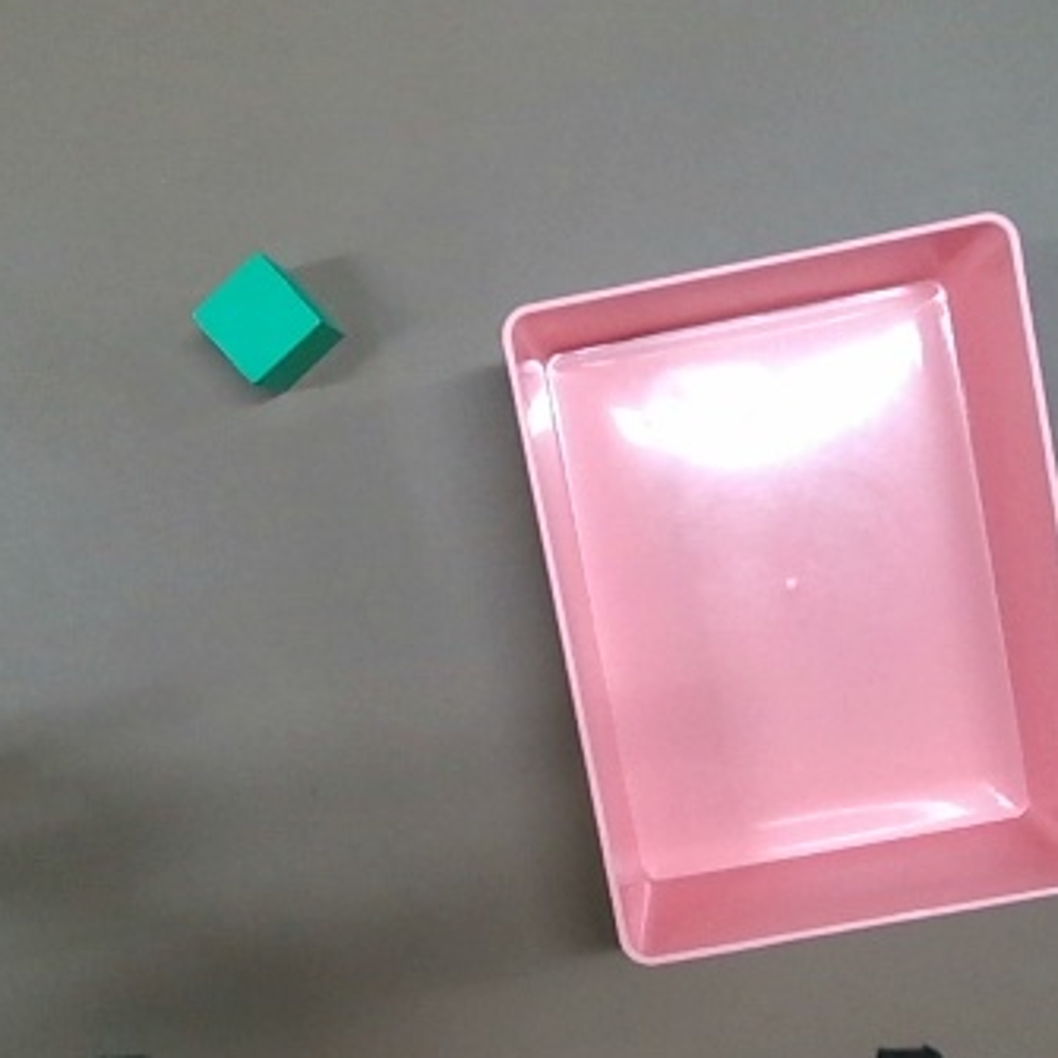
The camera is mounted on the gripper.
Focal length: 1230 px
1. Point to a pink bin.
(803,579)
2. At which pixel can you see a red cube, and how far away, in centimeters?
I can't see the red cube here.
